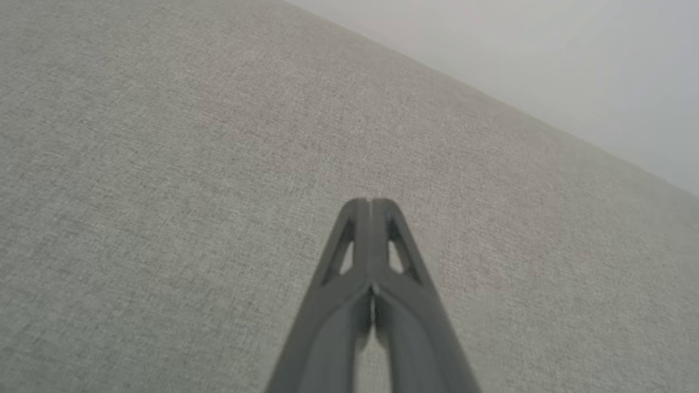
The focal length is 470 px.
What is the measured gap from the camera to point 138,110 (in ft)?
0.849

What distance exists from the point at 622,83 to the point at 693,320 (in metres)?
0.436

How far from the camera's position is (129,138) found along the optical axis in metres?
0.243

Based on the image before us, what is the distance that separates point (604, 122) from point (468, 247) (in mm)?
528

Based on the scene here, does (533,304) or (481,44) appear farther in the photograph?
(481,44)

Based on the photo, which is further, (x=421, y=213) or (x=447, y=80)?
(x=447, y=80)

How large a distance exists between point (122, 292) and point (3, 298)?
0.040m

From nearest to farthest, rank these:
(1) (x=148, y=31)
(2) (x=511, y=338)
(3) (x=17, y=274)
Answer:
1. (3) (x=17, y=274)
2. (2) (x=511, y=338)
3. (1) (x=148, y=31)

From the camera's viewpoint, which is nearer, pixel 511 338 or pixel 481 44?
pixel 511 338

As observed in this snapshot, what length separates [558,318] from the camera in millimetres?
262

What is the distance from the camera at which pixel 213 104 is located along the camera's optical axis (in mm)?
281

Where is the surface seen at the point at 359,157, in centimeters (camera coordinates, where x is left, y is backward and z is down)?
(-0.6, -29.3, -2.5)

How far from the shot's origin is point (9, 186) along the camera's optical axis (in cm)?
20.6

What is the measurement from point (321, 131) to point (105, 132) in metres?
0.121

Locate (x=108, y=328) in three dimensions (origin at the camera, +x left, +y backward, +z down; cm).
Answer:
(9.1, -18.7, 4.9)

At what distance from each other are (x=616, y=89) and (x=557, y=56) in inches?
4.20

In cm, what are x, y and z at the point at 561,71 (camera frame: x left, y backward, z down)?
(-30.2, -62.6, -17.7)

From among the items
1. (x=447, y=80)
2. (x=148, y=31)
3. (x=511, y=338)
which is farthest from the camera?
(x=447, y=80)

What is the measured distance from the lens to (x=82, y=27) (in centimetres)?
29.5

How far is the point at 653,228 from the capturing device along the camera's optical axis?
36.7 centimetres

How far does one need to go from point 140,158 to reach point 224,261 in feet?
0.233

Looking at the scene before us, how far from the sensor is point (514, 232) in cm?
29.5

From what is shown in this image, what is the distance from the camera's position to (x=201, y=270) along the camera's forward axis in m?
0.212
